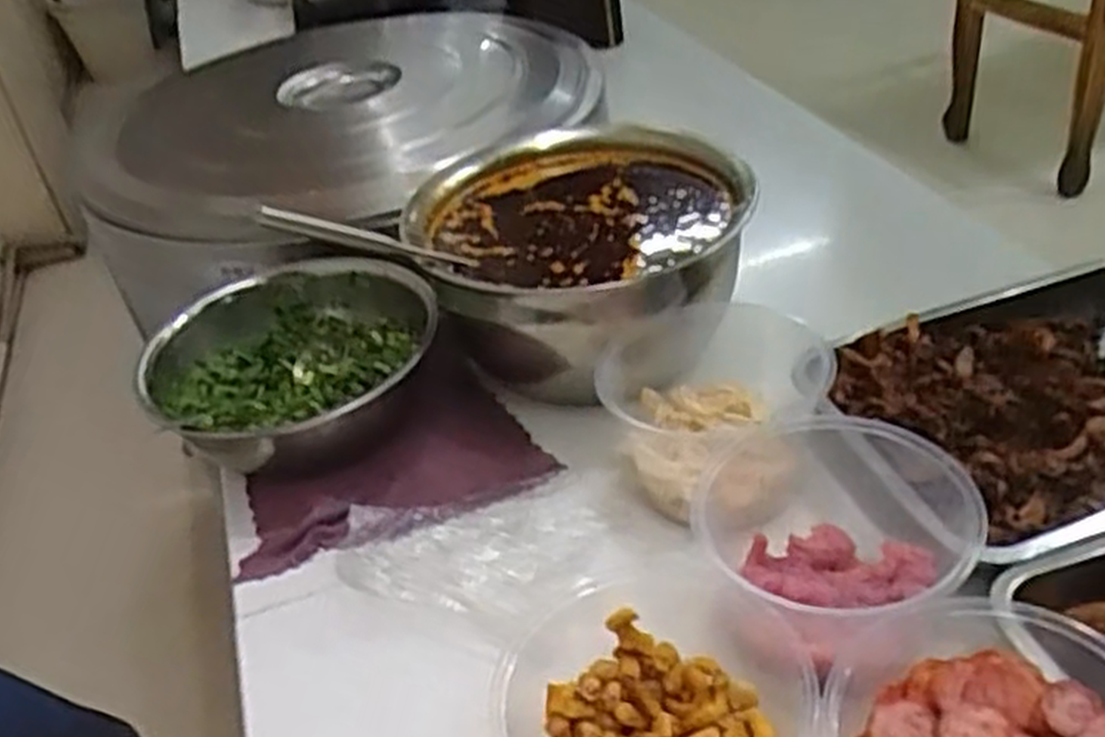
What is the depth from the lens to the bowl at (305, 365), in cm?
90.1
